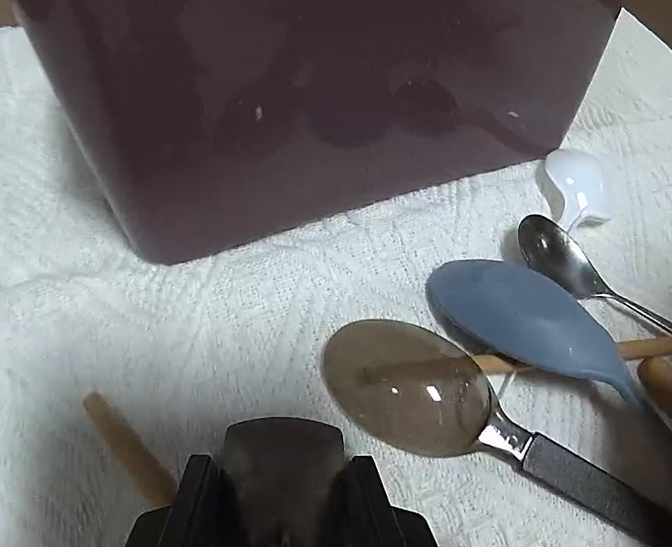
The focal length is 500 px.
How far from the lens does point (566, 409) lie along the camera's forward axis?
139 millimetres

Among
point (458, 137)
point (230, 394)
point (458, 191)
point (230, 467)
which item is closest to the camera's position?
point (230, 467)

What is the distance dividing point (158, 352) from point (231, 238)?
4.2cm

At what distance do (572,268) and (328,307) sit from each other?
89mm

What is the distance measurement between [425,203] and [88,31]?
125mm

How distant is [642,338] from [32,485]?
0.207 m

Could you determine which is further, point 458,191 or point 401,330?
point 458,191

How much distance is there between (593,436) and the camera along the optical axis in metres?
0.136

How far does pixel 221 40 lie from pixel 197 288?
8.0 centimetres

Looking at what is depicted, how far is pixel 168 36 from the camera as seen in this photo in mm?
88

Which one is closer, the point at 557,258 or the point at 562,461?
the point at 562,461

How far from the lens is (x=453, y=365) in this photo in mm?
138

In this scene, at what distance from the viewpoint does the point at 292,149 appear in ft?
0.429

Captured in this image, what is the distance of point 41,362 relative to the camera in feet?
0.434

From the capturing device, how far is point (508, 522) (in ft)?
0.396

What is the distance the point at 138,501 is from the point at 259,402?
0.144 feet

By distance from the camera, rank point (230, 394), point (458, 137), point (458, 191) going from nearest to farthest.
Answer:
point (230, 394) → point (458, 137) → point (458, 191)

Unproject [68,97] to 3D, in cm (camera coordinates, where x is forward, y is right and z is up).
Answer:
(9.6, -5.9, 4.2)

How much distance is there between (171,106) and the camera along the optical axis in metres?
0.104

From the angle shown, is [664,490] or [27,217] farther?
[27,217]

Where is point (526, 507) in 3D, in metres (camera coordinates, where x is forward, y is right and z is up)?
(0.123, 0.056, -0.064)

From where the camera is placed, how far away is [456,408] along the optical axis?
0.428 ft

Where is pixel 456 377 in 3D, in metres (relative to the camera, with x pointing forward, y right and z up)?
(0.135, 0.034, -0.028)
